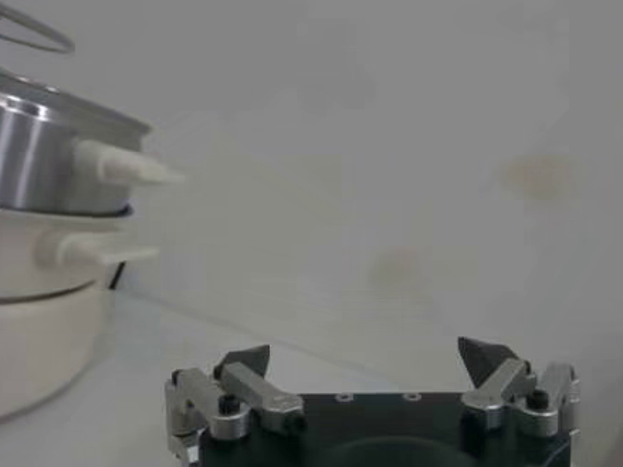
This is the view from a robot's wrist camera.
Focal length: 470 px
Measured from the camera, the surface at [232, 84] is 0.65m away.
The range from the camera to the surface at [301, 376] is 0.55m.
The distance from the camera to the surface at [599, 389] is 0.61m.
